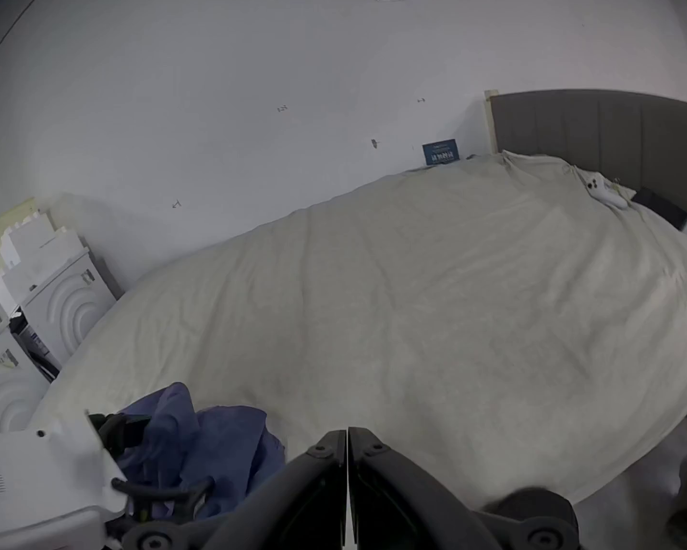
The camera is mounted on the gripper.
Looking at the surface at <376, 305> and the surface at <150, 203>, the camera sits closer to the surface at <376, 305>.
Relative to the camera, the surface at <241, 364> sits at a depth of 379 millimetres.
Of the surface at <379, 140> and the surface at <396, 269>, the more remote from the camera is the surface at <379, 140>.
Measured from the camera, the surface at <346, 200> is 1036 millimetres away.
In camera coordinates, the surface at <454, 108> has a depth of 1116 millimetres.
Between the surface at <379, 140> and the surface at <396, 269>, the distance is 938 millimetres.
